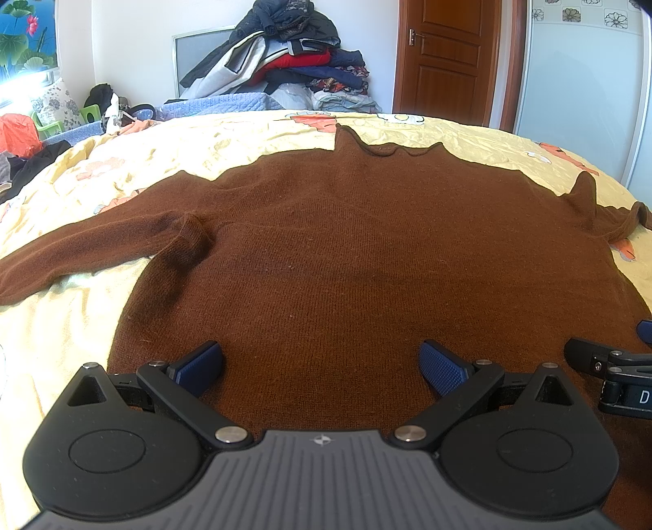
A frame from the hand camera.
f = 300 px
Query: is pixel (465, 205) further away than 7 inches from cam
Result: yes
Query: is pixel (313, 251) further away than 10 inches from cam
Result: no
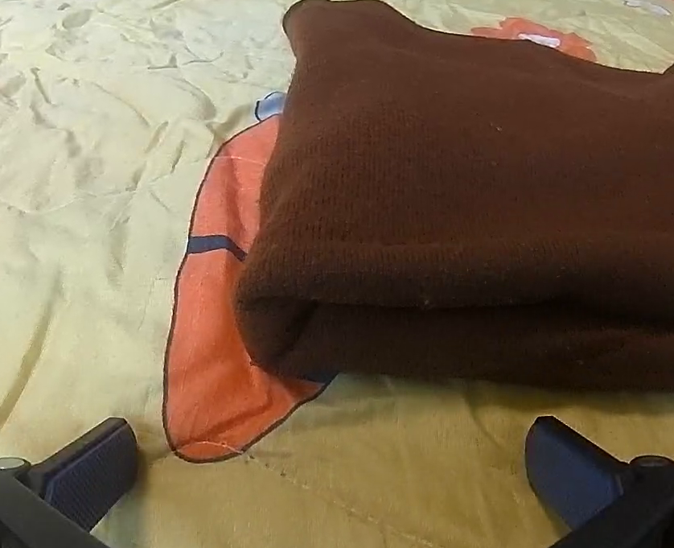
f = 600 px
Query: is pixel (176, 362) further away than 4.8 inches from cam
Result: yes
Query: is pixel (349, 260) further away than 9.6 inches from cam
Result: no
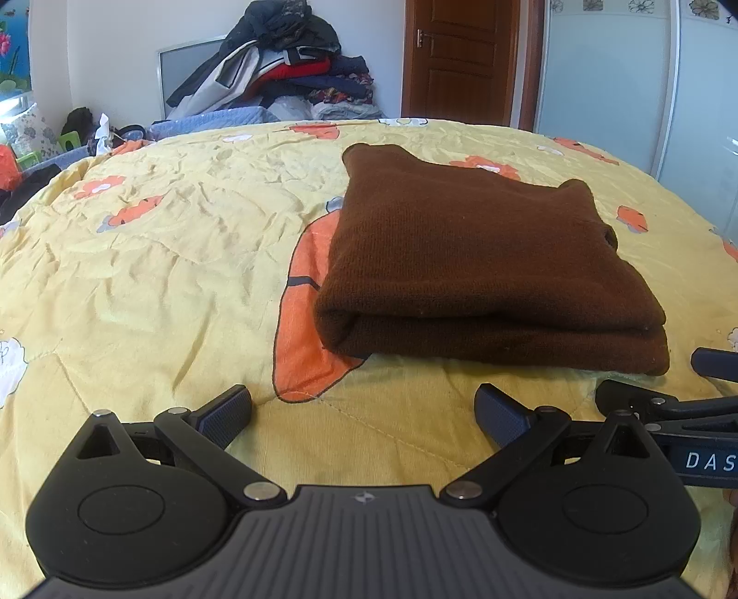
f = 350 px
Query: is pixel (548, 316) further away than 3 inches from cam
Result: yes
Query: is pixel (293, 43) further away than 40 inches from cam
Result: yes
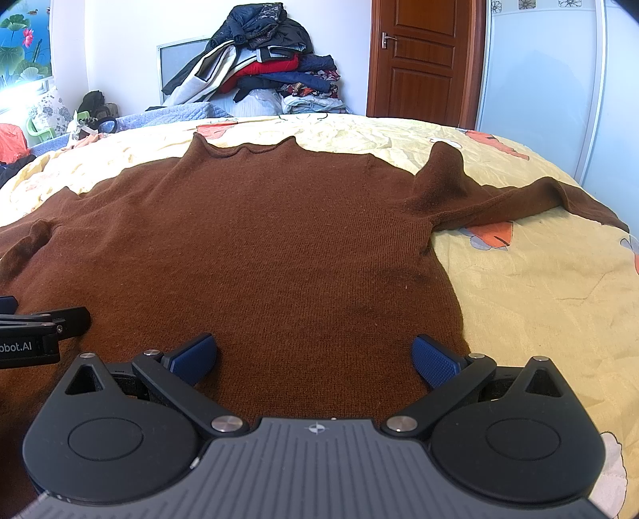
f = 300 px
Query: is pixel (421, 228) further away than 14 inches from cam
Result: no
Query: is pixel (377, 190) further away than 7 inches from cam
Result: yes
